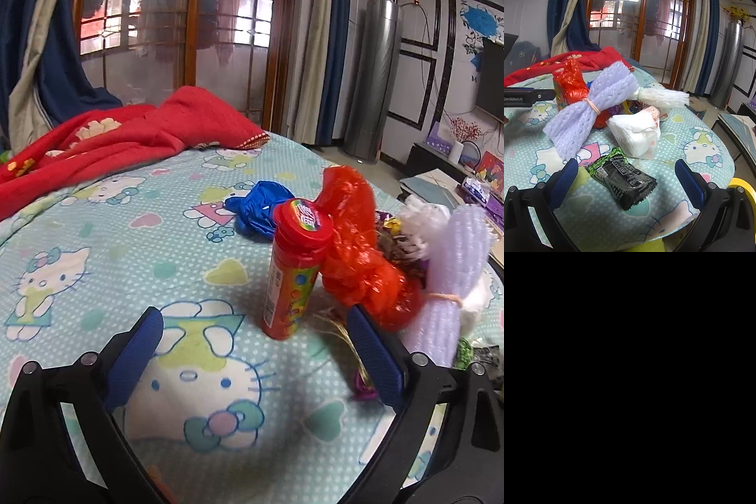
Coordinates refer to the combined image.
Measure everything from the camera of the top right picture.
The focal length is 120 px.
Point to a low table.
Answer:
[744, 132]

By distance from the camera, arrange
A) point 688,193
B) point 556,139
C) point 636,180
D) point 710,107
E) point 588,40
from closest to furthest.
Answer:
point 688,193, point 636,180, point 556,139, point 588,40, point 710,107

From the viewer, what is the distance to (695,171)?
14.7 centimetres

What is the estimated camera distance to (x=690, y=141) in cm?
20.8

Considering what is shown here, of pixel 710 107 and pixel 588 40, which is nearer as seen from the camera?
pixel 588 40

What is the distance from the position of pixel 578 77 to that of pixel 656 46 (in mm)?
1924

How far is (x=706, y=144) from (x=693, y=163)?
6.8cm

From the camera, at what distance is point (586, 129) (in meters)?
0.15

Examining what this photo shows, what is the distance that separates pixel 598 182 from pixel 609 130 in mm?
96

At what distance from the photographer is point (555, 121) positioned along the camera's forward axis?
14.0 cm

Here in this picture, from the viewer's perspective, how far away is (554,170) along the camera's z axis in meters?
0.13

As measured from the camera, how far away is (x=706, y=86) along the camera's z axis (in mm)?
1822

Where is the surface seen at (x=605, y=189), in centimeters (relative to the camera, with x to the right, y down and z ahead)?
(-2.8, 7.3, 12.1)

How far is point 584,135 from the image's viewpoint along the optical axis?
0.15 m

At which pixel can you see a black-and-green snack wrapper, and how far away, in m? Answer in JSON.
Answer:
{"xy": [625, 180], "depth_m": 0.113}

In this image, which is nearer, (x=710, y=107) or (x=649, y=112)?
(x=649, y=112)

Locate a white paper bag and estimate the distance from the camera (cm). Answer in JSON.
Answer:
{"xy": [639, 136], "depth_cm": 14.5}

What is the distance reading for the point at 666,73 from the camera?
1.94 meters

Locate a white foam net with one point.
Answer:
(662,97)

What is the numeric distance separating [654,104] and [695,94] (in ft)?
7.35

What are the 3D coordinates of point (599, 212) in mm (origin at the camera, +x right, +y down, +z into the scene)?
(-32, 91, 98)
